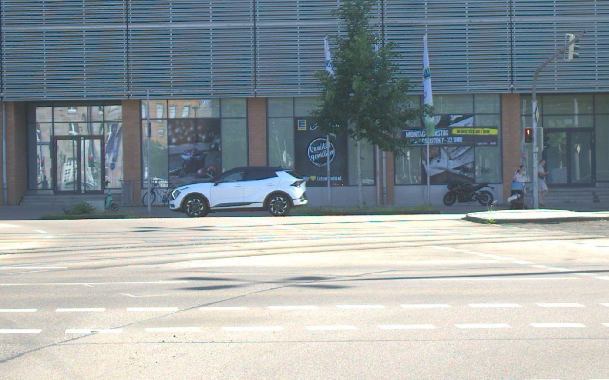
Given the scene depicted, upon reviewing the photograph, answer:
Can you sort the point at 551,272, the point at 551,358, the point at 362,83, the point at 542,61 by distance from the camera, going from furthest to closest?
the point at 542,61 > the point at 362,83 > the point at 551,272 > the point at 551,358

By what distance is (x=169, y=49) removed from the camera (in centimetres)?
6283

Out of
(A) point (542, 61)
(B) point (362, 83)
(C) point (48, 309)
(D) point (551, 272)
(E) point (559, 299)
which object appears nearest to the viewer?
(C) point (48, 309)

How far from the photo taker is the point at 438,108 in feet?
179

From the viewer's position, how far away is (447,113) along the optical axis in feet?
206

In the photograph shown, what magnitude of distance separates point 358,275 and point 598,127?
4723 cm

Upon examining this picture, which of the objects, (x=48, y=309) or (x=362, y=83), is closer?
(x=48, y=309)

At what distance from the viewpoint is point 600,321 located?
14.0 metres

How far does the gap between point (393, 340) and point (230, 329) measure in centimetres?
162

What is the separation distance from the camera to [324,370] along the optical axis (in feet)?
36.0

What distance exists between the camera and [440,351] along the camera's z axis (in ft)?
39.2

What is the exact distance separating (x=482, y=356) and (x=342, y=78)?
139 feet

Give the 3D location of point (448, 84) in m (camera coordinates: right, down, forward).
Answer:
(6.02, -4.39, 62.28)

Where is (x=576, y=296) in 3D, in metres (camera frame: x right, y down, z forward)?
(2.98, 1.16, 16.30)

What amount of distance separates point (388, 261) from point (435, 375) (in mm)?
11081

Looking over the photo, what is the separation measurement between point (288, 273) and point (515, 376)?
28.9ft

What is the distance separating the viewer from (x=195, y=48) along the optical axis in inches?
2470

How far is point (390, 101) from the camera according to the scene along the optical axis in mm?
53492

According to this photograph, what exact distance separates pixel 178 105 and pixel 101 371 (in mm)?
53129

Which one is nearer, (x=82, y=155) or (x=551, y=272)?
(x=551, y=272)

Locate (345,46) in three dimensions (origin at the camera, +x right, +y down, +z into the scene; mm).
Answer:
(1736, -5964, 62389)

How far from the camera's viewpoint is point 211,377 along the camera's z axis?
34.7ft

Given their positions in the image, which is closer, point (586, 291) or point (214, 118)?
point (586, 291)
